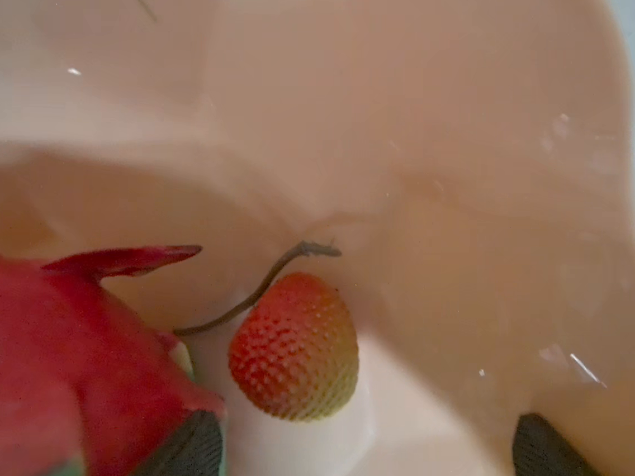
Would the tool's pointing direction hit within 5 centimeters of the red fruit at (293, 351)? Reply YES or NO.
=> YES
Would a 3.6 centimeters advance of the TCP along its approach vector fall short of the red fruit at (293, 351)? Reply YES or NO.
=> NO
